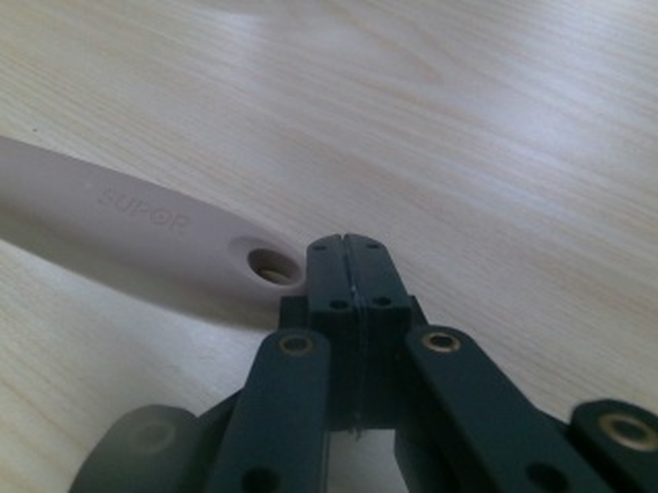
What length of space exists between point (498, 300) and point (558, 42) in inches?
4.92

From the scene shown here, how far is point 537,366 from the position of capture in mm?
113

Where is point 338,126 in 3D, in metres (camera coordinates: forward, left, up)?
(0.147, -0.003, 0.039)

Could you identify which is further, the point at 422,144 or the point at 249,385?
the point at 422,144

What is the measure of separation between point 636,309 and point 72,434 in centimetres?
14.3

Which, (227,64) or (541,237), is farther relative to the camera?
(227,64)

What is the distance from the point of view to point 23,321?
0.335 feet

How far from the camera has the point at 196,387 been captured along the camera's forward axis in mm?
100

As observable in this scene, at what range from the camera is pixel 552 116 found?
0.528 feet

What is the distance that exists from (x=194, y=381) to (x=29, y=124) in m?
0.098

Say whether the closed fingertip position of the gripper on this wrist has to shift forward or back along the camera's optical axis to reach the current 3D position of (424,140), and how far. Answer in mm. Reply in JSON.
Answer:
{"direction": "forward", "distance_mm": 35}

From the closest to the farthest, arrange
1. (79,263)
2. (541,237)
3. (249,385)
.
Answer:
(249,385)
(79,263)
(541,237)

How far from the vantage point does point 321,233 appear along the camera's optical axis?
125mm

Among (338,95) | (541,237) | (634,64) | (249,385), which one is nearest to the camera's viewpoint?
(249,385)

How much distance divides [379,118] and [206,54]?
0.219 ft

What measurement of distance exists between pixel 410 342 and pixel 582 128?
0.129m

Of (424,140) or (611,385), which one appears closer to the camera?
(611,385)

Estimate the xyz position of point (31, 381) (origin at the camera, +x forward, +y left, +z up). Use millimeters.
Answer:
(96, 67, -30)

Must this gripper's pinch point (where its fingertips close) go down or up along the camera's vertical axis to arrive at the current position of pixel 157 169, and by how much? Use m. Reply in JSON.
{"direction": "up", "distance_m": 0.029}

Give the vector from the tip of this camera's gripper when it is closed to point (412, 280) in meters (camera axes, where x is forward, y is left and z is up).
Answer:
(0.008, -0.020, -0.003)

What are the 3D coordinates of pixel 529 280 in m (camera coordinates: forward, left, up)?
(0.125, -0.055, -0.009)

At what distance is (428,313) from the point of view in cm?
11.7

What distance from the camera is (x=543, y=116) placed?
0.160 meters

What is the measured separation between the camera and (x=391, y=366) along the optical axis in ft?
0.253

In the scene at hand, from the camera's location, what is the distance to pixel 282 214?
0.415 ft

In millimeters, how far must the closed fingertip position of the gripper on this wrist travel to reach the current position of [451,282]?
32

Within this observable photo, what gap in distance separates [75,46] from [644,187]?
19.8cm
